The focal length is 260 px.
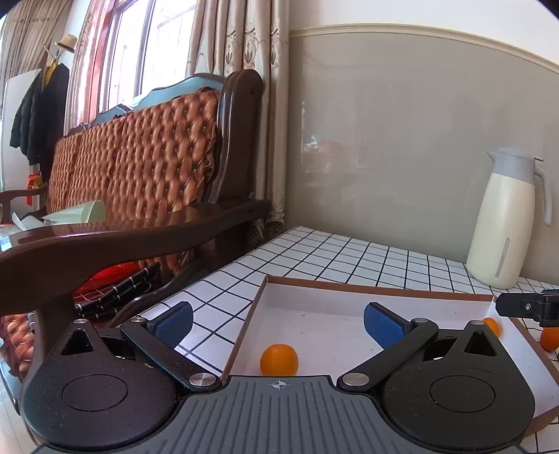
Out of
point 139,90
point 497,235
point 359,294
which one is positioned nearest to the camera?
point 359,294

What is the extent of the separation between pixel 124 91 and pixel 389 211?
67.98 inches

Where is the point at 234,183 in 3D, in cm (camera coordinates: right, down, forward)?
(-10.5, -13.6, 59.6)

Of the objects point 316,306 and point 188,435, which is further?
point 316,306

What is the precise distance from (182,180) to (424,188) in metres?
0.57

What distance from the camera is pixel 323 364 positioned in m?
0.24

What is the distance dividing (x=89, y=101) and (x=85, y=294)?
153.6 centimetres

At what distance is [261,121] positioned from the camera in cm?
62.0

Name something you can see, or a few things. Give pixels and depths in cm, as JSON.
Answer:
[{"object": "shallow box", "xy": [377, 292], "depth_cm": 29.9}]

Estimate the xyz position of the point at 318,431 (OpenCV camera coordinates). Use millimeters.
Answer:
(8, 39, 43)

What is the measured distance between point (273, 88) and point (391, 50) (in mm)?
322

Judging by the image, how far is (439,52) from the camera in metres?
0.41

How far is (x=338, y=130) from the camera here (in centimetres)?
59.9

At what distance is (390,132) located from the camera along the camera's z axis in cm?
54.0

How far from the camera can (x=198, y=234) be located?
44.3 cm

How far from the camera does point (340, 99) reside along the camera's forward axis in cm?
57.2

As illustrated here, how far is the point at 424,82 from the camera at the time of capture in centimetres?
46.0
